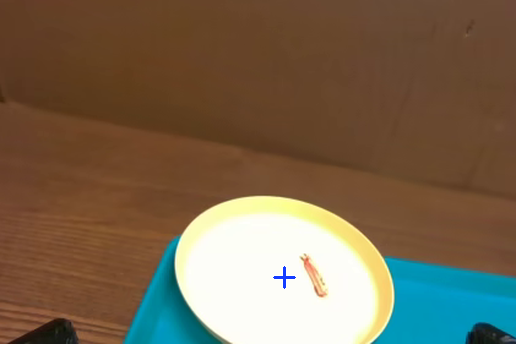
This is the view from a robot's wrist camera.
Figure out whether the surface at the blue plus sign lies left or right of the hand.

Right

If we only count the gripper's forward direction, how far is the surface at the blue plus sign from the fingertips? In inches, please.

8.7 inches

